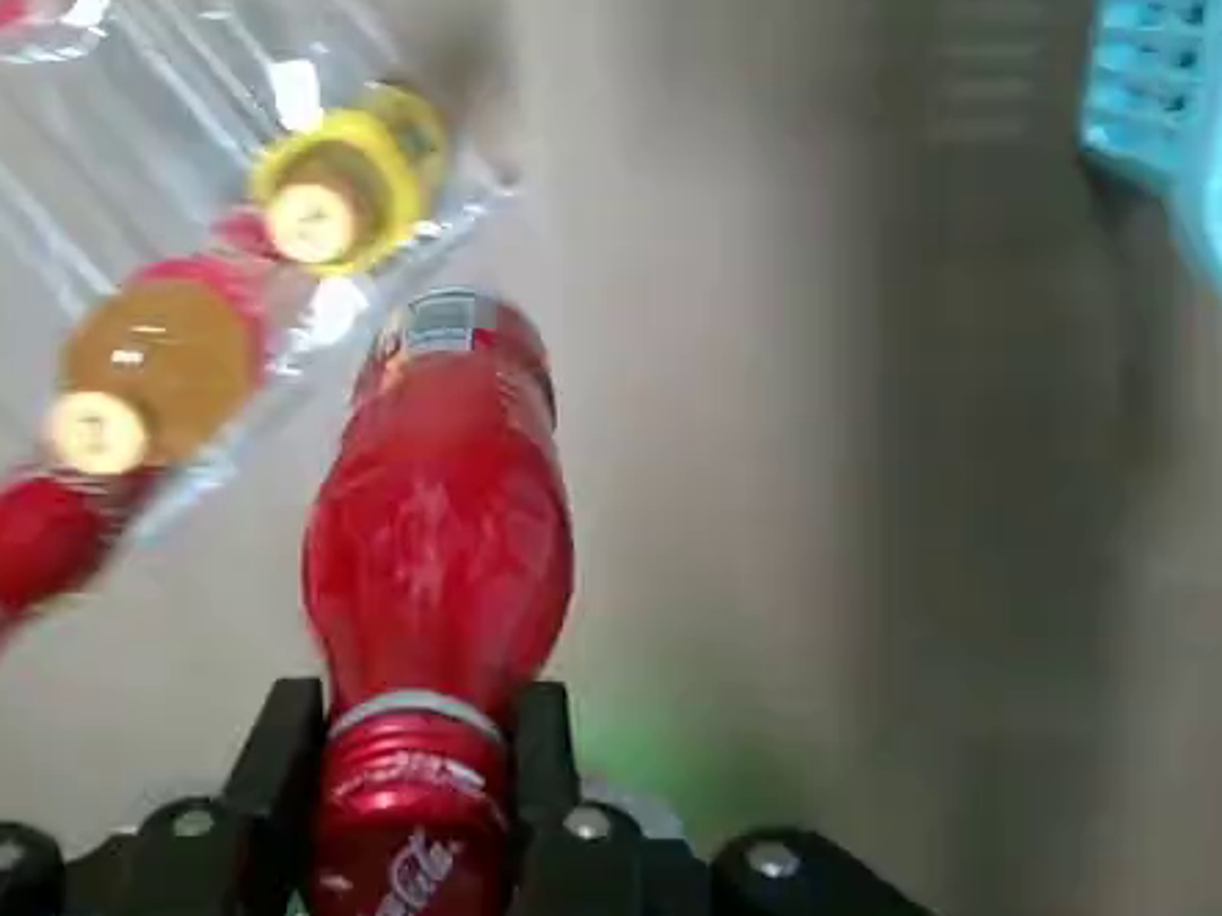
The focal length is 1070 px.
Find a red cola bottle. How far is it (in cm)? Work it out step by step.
Location: (439, 531)
Endpoints: (315, 624), (561, 624)
Size in pixels = 561 - 315 = 246 px
True size ≈ 3.8 cm
Distance from the camera = focal length * true size / size in pixels = 1070 * 3.8 / 246 = 16.5 cm
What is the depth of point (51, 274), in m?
0.625
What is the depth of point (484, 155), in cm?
59.0
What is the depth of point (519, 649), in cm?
15.5
